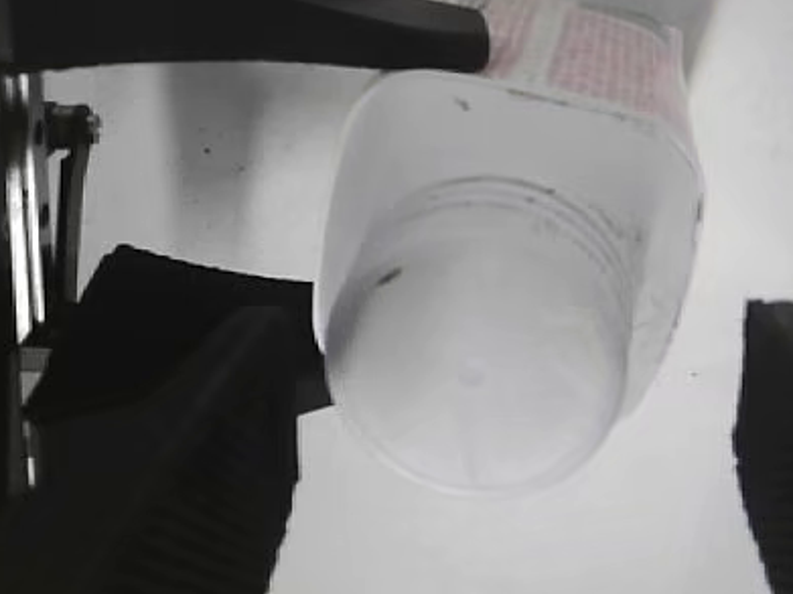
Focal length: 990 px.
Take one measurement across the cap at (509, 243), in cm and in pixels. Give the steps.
True size ≈ 5.8 cm
Edge pixels: (509, 82), (509, 491)
Apparent size = 491 - 82 = 409 px
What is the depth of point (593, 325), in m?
0.12
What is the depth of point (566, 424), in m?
0.13
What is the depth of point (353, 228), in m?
0.14
